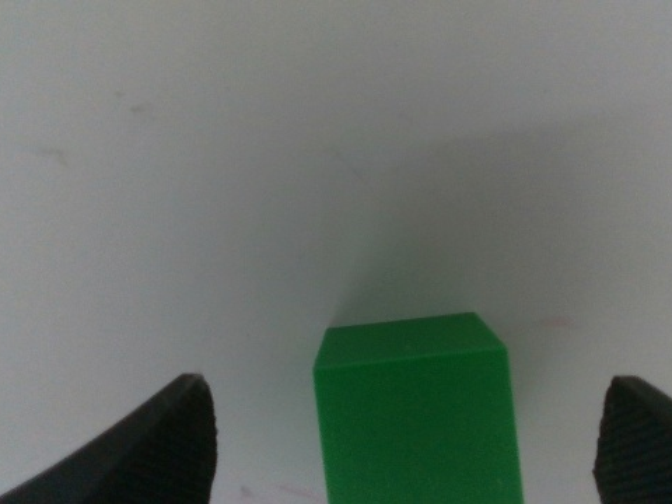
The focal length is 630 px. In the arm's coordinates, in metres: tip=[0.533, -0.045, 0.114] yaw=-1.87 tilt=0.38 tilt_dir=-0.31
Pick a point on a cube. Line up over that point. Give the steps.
Cube: pixel (412, 375)
Where the gripper would land: (396, 390)
Error right in the picture ≈ 0.004 m
Error up in the picture ≈ 0.003 m
Picture right, in the arm's axes = (cos(yaw), sin(yaw)) = (cos(-1.87), sin(-1.87)) = (-0.295, -0.956)
Picture up, in the arm's axes = (-sin(yaw), cos(yaw)) = (0.956, -0.295)
Move = error right × picture right + error up × picture up = 0.004 × (-0.295, -0.956) + 0.003 × (0.956, -0.295) = (0.002, -0.005) m
Goal = tip + move = (0.533, -0.045) + (0.002, -0.005) = (0.535, -0.050) m
Distance to move = √(0.002² + (-0.005)²) = 0.005 m
Lined up already (within 0.02 m)? 0.005 < 0.02, so yes
